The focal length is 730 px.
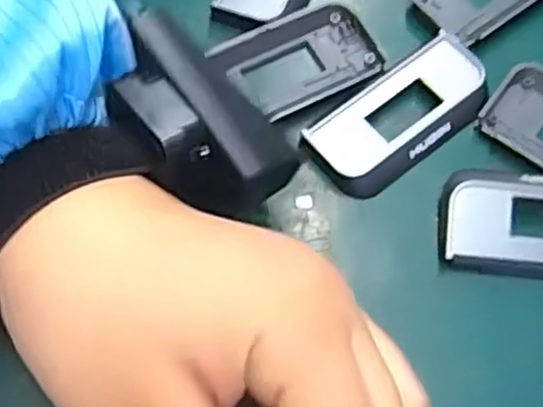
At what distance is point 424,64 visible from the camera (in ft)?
0.949

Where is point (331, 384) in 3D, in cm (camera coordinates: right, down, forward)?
(1.4, 4.3, 17.1)

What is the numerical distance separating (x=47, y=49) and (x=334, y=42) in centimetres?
13.5

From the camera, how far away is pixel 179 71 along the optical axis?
230 mm

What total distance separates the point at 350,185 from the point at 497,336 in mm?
75

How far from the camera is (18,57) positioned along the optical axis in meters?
0.196

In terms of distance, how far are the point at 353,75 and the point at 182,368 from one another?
0.162 m

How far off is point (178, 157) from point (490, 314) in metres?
0.128

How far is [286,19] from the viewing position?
297 millimetres

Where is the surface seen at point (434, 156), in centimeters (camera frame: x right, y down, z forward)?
(6.2, -1.8, 28.4)

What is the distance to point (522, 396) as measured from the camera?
255 mm

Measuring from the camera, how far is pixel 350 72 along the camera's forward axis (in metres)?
0.295

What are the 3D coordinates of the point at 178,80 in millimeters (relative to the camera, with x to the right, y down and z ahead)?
(-29, -38, 230)

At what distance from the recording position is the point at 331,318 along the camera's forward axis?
0.176 m

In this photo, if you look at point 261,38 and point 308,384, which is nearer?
point 308,384

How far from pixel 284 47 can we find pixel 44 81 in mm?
126

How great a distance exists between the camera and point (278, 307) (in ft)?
0.570

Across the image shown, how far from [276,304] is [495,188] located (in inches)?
4.80

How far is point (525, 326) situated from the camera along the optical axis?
26.4 cm
